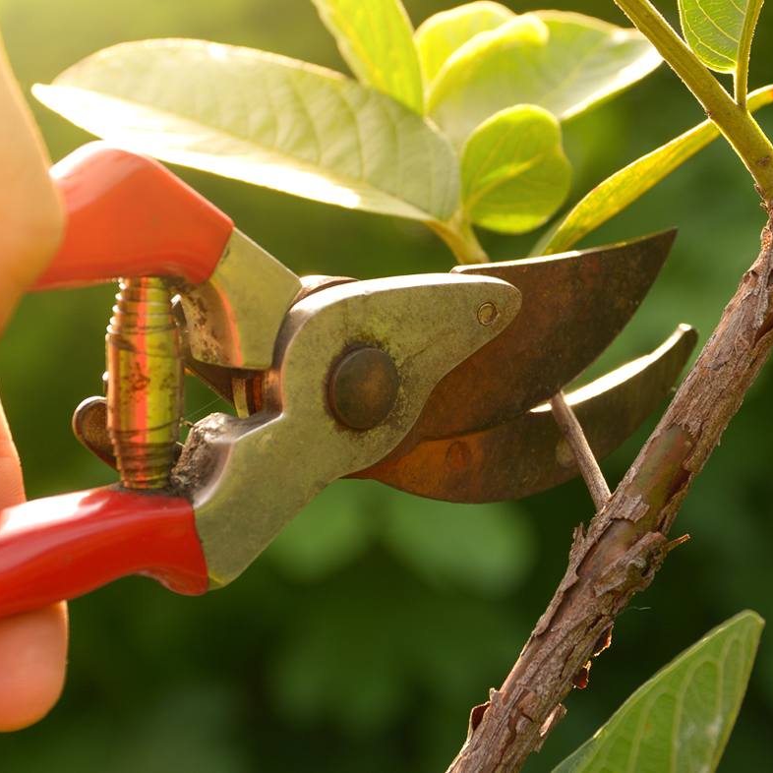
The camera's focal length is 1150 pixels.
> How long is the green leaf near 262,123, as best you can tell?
6.6 cm
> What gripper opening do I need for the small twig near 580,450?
0.3 cm
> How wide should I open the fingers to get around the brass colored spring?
1.0 cm
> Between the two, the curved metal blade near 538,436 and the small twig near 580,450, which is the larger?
the curved metal blade
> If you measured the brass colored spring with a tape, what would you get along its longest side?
2.9 cm
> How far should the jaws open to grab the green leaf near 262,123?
2.0 cm
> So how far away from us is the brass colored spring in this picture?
15.8 cm
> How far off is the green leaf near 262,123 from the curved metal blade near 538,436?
6.7 cm
